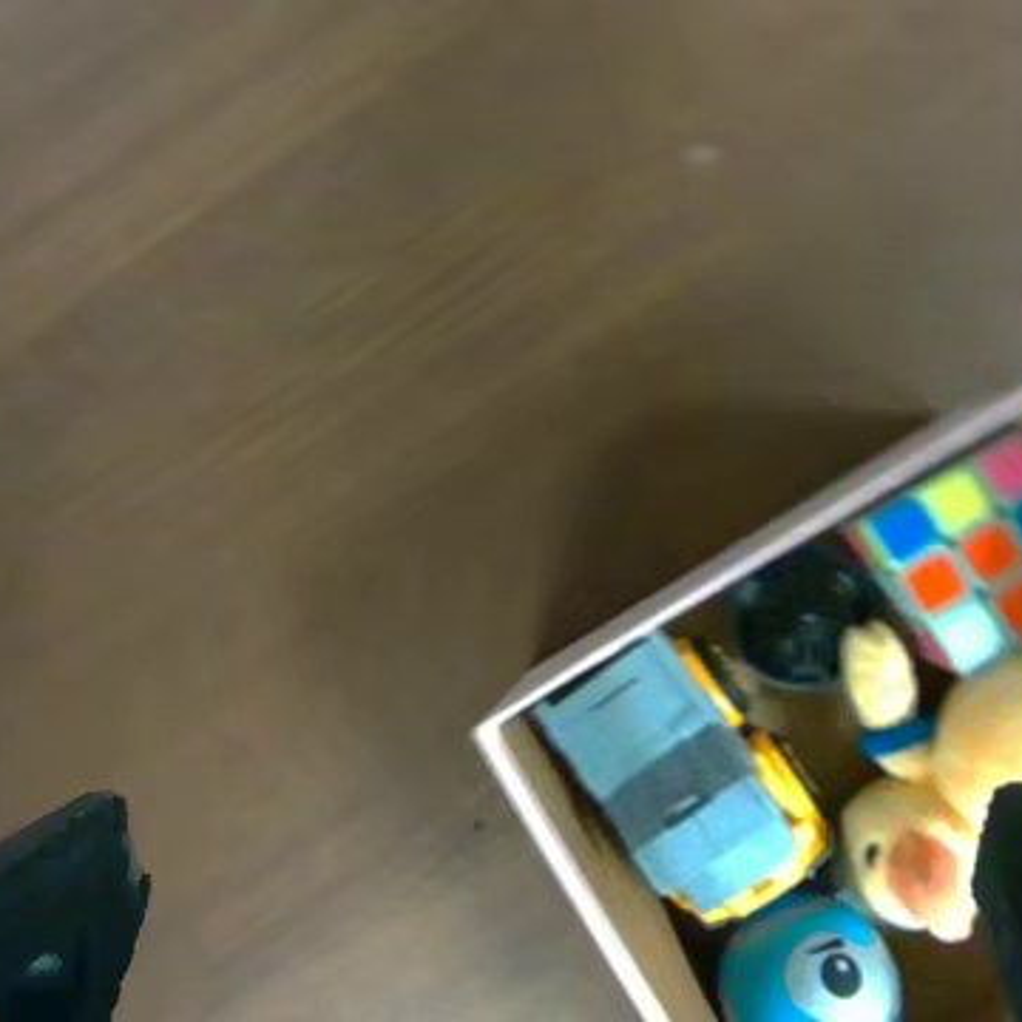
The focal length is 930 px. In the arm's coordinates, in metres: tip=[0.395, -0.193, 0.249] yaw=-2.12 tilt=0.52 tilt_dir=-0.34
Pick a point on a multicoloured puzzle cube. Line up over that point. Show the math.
Multicoloured puzzle cube: at (977, 552)
Going straight down, the gripper lands at: (635, 655)
Gap right in the image ≈ 0.105 m
Gap up in the image ≈ 0.033 m
Image right, in the arm's axes = (cos(yaw), sin(yaw)) = (cos(-2.12), sin(-2.12)) = (-0.522, -0.853)
Image up, in the arm's axes = (-sin(yaw), cos(yaw)) = (0.853, -0.522)
Move = gap right × image right + gap up × image up = 0.105 × (-0.522, -0.853) + 0.033 × (0.853, -0.522) = (-0.027, -0.107) m
Goal = tip + move = (0.395, -0.193) + (-0.027, -0.107) = (0.368, -0.300) m
Length of the move = √((-0.027)² + (-0.107)²) = 0.110 m
Already lined up (within 0.02 m)? 0.110 ≥ 0.02, so no
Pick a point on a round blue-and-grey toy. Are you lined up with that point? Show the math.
Round blue-and-grey toy: at (807, 960)
Going straight down, the gripper lands at: (635, 655)
Gap right in the image ≈ 0.056 m
Gap up in the image ≈ -0.102 m
Image right, in the arm's axes = (cos(yaw), sin(yaw)) = (cos(-2.12), sin(-2.12)) = (-0.522, -0.853)
Image up, in the arm's axes = (-sin(yaw), cos(yaw)) = (0.853, -0.522)
Move = gap right × image right + gap up × image up = 0.056 × (-0.522, -0.853) + (-0.102) × (0.853, -0.522) = (-0.116, 0.005) m
Goal = tip + move = (0.395, -0.193) + (-0.116, 0.005) = (0.279, -0.188) m
Length of the move = √((-0.116)² + 0.005²) = 0.116 m
Lined up (within 0.02 m)? 0.116 ≥ 0.02, so no
